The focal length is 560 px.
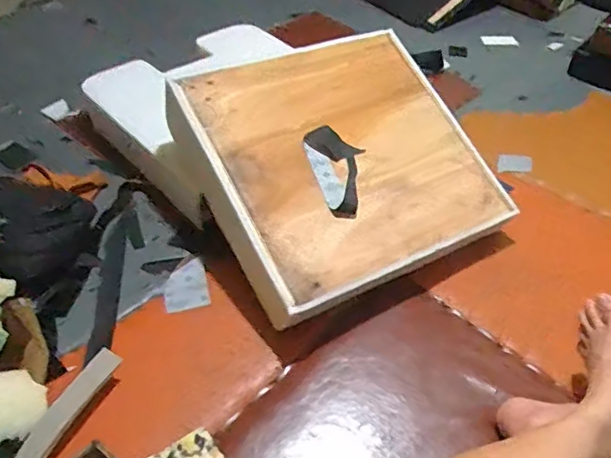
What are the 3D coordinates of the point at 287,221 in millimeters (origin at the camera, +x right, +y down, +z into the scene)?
(-31, -13, 995)

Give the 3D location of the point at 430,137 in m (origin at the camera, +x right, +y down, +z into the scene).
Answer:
(0.258, -0.188, 1.138)

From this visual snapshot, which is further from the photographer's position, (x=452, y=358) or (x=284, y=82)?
(x=284, y=82)

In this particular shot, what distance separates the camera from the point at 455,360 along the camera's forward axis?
0.955 metres

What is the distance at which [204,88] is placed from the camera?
112.3 centimetres

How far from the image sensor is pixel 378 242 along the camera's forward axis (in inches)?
39.97

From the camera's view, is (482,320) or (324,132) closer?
(482,320)

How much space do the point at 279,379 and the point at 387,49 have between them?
76.2 centimetres

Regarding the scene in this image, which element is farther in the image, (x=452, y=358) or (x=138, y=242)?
(x=138, y=242)

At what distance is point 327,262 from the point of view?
0.971 metres

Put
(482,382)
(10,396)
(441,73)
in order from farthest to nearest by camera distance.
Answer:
(441,73)
(482,382)
(10,396)

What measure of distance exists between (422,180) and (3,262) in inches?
30.48

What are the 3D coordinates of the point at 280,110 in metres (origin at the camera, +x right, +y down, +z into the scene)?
(-0.048, -0.232, 1.098)

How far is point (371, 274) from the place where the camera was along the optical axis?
99.3 centimetres

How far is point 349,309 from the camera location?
3.299ft

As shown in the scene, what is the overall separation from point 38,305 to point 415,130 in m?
0.787

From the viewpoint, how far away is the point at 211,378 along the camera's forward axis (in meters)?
0.934

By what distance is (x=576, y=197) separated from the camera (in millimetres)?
1274

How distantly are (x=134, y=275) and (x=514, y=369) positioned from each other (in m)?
0.717

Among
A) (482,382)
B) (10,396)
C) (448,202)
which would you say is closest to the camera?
(10,396)

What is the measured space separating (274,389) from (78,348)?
34.0 cm

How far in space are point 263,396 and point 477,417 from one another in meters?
0.345

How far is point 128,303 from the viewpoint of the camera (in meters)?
1.042
